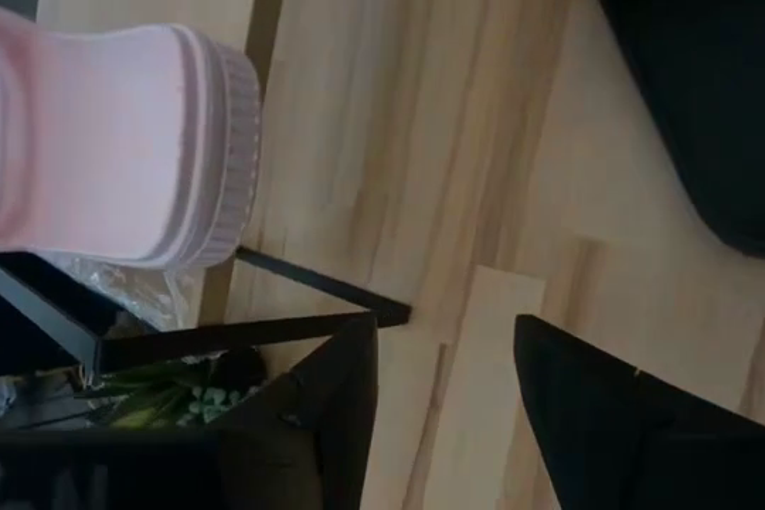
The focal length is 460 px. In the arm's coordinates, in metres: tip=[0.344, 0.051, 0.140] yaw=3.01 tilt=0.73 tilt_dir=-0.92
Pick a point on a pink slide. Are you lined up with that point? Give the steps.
Pink slide: at (106, 142)
Where the gripper would land if lowered vertically: (583, 332)
Offset right in the image ~ -0.107 m
Offset up in the image ~ 0.063 m
Image right, in the arm's axes = (cos(yaw), sin(yaw)) = (cos(3.01), sin(3.01)) = (-0.991, 0.131)
Image up, in the arm's axes = (-sin(yaw), cos(yaw)) = (-0.131, -0.991)
Move = offset right * image right + offset up * image up = -0.107 * (-0.991, 0.131) + 0.063 * (-0.131, -0.991) = (0.098, -0.076) m
Target = tip + move = (0.344, 0.051) + (0.098, -0.076) = (0.442, -0.025) m
Length of the move = sqrt(0.098**2 + (-0.076)**2) = 0.124 m
Lined up (within 0.02 m)? 0.124 >= 0.02, so no
